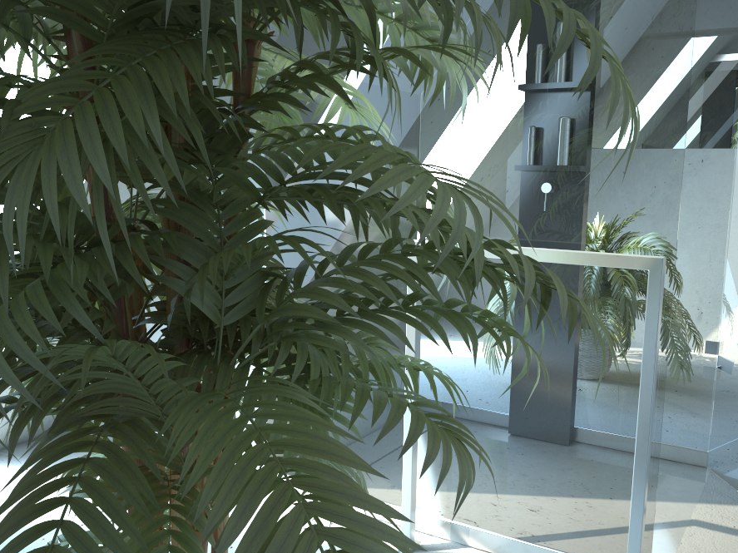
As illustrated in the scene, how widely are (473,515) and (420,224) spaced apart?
56.4 inches

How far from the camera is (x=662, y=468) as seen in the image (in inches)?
104

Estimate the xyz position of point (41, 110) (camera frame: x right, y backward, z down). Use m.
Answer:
(-0.27, -0.62, -0.14)

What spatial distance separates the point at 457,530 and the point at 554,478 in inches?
13.6

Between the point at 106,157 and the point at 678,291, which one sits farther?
the point at 678,291

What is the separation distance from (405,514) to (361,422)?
32 cm

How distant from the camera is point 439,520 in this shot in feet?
6.86

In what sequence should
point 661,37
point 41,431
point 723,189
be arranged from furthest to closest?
1. point 41,431
2. point 723,189
3. point 661,37

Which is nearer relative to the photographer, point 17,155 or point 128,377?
point 17,155

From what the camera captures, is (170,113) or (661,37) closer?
(170,113)

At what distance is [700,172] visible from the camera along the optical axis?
8.39 ft

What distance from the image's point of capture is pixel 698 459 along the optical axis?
8.70ft

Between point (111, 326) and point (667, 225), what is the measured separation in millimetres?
1335

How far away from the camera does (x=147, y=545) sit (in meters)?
0.74

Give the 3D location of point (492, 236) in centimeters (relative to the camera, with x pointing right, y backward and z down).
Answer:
(32, -192, -10)

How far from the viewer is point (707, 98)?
8.28ft

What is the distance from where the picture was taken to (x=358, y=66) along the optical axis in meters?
0.75

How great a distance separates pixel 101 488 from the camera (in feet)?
2.35

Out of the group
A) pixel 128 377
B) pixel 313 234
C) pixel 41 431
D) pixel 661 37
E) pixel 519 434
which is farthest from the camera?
pixel 41 431

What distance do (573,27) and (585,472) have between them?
55.6 inches

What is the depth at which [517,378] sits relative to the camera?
93 cm

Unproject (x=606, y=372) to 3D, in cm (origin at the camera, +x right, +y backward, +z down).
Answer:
(58, -180, 24)

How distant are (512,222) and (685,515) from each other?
3.73 ft
